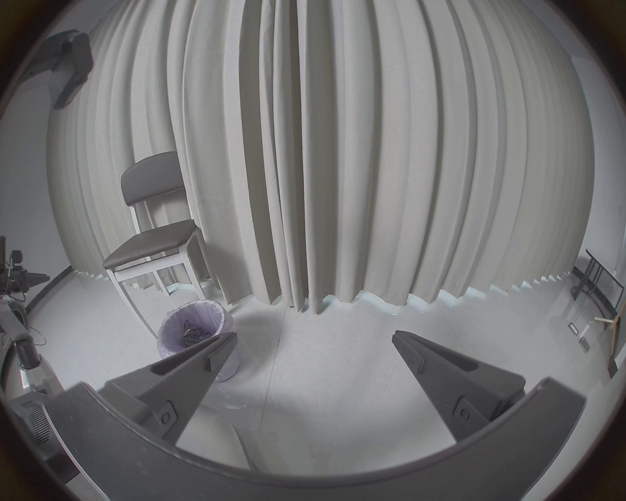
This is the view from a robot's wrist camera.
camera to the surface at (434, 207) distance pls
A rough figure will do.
22 inches from the camera.

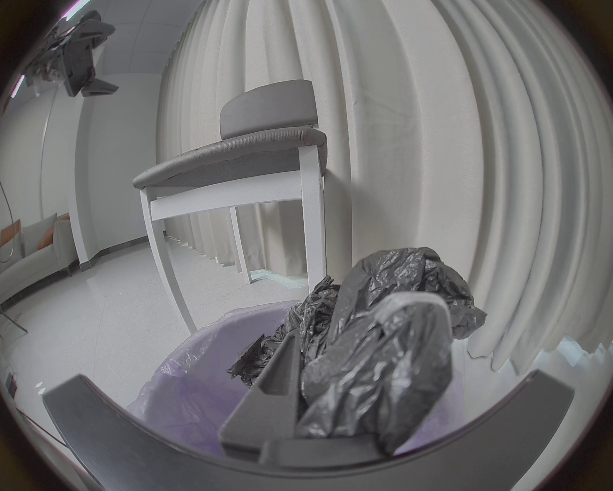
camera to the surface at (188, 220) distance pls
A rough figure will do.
48 inches from the camera.

